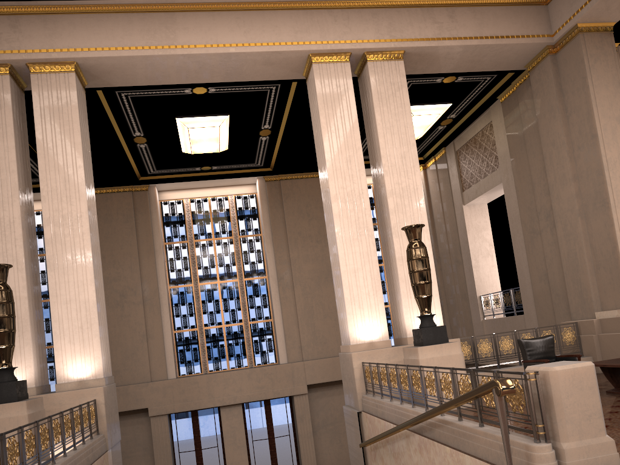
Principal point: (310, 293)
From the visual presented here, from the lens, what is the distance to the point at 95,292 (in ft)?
28.2

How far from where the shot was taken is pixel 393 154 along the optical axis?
382 inches

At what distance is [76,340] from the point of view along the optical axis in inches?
333

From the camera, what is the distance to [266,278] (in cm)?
1649

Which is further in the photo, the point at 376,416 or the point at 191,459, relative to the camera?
the point at 191,459

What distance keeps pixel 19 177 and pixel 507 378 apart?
817cm

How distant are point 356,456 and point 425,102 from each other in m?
8.39

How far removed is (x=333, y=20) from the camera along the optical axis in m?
9.60

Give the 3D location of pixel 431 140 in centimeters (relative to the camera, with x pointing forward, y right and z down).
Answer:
(1533, 349, -441)

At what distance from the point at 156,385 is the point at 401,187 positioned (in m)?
8.91

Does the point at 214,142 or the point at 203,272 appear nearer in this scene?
the point at 214,142

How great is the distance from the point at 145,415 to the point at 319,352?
530 centimetres

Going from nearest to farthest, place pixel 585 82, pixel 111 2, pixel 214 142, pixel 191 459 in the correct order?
pixel 111 2 → pixel 585 82 → pixel 214 142 → pixel 191 459

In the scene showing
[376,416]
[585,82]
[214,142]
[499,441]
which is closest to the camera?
[499,441]

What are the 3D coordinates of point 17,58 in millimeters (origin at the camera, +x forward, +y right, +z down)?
(8617, -4729, -3801)

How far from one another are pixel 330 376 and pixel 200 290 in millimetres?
4678

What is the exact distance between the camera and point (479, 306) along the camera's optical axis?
48.4 ft

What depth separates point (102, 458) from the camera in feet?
25.0

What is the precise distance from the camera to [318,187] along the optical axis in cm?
1639

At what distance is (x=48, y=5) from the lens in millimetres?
8734

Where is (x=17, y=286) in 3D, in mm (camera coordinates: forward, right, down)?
(8400, -4600, -111)

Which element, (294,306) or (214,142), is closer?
(214,142)

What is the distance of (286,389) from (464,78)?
918 cm
